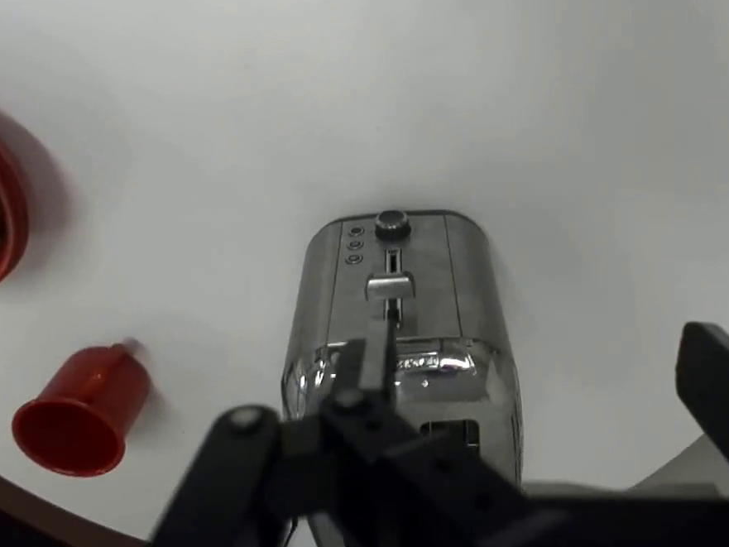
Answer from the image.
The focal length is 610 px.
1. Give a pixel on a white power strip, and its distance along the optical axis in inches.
can't see any white power strip
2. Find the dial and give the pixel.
<392, 225>
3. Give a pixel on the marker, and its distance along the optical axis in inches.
no marker in this image
